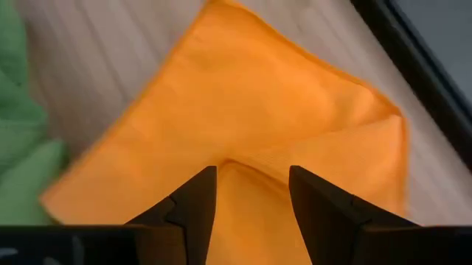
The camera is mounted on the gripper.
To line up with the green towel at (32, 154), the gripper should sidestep left.
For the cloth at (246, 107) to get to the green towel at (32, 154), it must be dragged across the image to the left.
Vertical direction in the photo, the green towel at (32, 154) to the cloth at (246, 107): up.
